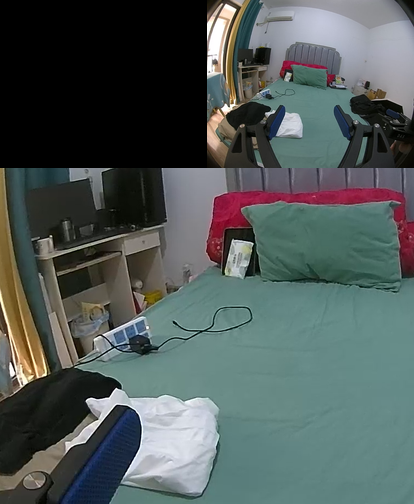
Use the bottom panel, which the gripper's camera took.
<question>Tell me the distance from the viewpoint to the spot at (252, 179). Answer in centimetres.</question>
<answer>approx. 197.7cm</answer>
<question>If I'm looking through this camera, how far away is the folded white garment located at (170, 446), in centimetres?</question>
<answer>approx. 55.9cm</answer>
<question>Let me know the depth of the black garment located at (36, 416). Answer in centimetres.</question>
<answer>approx. 63.6cm</answer>
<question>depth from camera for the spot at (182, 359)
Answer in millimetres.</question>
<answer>approx. 951mm</answer>
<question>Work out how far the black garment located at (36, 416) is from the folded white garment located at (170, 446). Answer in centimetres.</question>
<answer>approx. 30.7cm</answer>
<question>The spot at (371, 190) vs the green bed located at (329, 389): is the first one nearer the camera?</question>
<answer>no</answer>
